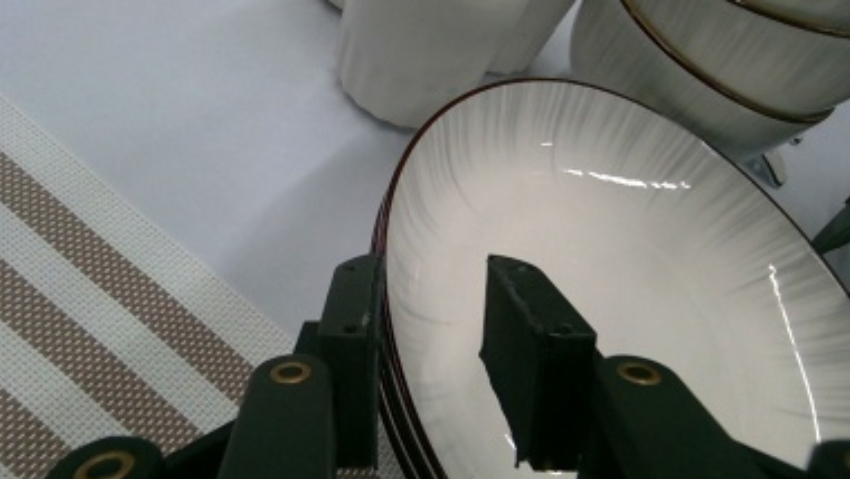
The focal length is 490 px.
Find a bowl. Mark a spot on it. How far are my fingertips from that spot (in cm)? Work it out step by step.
Where the fingertips would meet: at (432, 300), depth ≈ 11.4 cm
Bowl: at (622, 59), depth ≈ 19.4 cm
Ahead = object depth - fingertip depth = 19.4 - 11.4 = 8.0 cm
Right of the fingertips ≈ 8.3 cm
Down from the fingertips ≈ -9.2 cm
Total distance = √(ahead² + right² + down²) = √(8.0² + 8.3² + (-9.2)²) = 14.7 cm
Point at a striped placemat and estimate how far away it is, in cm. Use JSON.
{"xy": [90, 341], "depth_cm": 13.5}
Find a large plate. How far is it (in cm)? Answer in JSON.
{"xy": [551, 177], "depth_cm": 18.4}
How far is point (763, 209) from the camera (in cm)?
18.5
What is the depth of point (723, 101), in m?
0.179
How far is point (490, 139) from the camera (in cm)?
16.9
